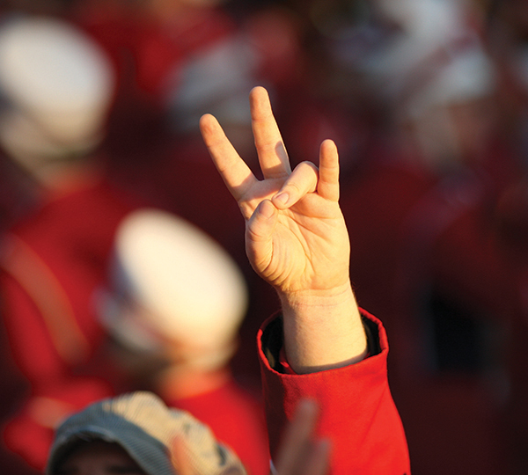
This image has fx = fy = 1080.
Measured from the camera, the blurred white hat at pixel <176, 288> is 147 cm away.
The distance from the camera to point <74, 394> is 151 cm.
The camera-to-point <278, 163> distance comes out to 94 cm.
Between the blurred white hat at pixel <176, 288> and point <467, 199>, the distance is 54 cm.
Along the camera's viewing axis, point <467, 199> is 174 cm out.
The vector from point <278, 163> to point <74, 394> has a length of 70 cm.
